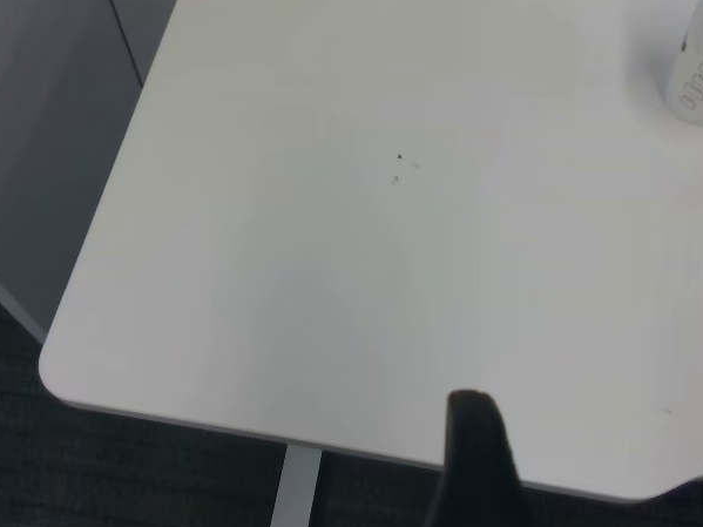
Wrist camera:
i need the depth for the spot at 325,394 48.5 cm.
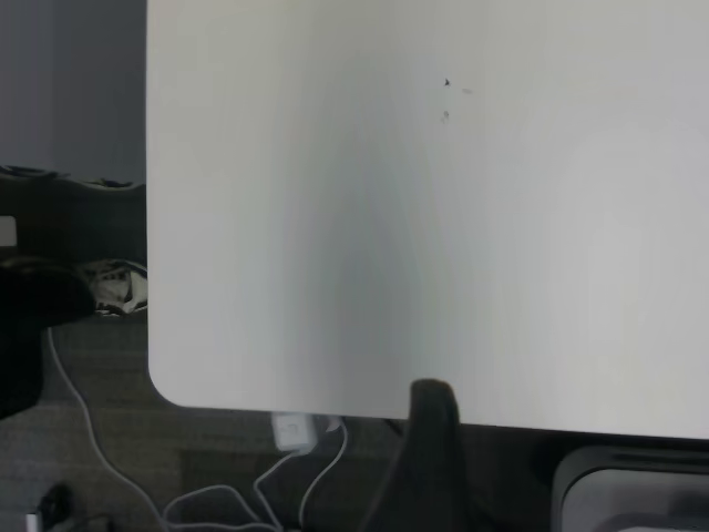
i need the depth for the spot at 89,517 159.8 cm.
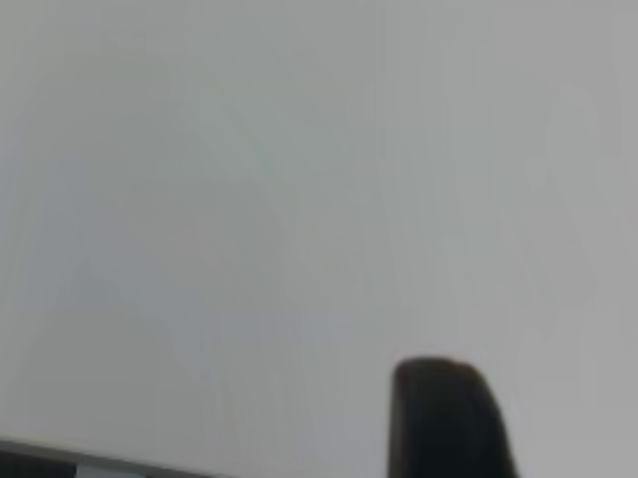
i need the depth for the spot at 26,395 48.1 cm.
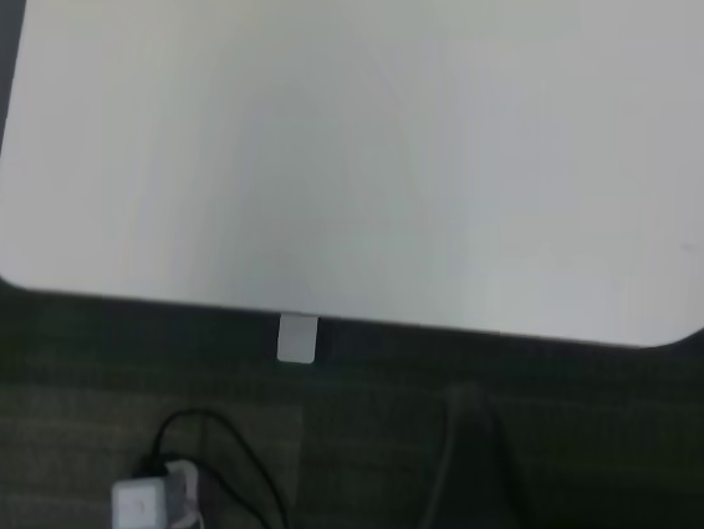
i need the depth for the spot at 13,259 47.0 cm.
